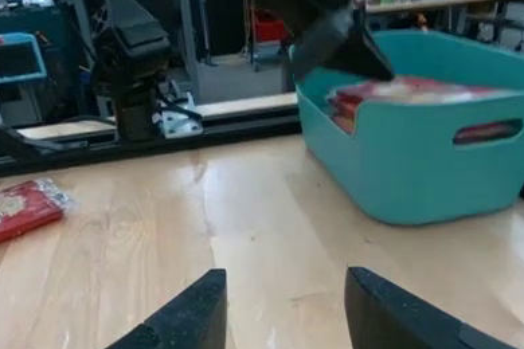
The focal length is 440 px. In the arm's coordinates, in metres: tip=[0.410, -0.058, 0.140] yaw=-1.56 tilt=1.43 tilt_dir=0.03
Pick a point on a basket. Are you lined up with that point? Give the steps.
Basket: at (442, 142)
Where the gripper would land if lowered straight down: below the picture
Offset right in the picture ≈ 0.135 m
Offset up in the picture ≈ 0.226 m
Picture right, in the arm's axes = (cos(yaw), sin(yaw)) = (cos(-1.56), sin(-1.56)) = (0.011, -1.000)
Picture up, in the arm's axes = (-sin(yaw), cos(yaw)) = (1.000, 0.011)
Move = offset right · picture right + offset up · picture up = 0.135 · (0.011, -1.000) + 0.226 · (1.000, 0.011) = (0.227, -0.133) m
New position = tip + move = (0.410, -0.058) + (0.227, -0.133) = (0.637, -0.191) m
Length of the move = √(0.227² + (-0.133)²) = 0.263 m
Lined up (within 0.02 m)? 0.263 ≥ 0.02, so no
